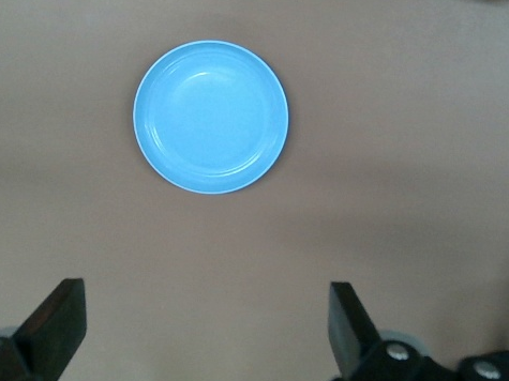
How far apart sideways are the gripper tips and the blue plate at (210, 109), and in what direction in cm? Just the number. Use signs: + is right. -2.2
Along the approach axis only, how far from the fingertips to the blue plate at (210, 109) in cm? Just the number. 39.3
How far should the fingers shift up or down, in the wrist frame, to be in line with the blue plate at (210, 109) in cm? Just the number. Count down as positive. -5.6
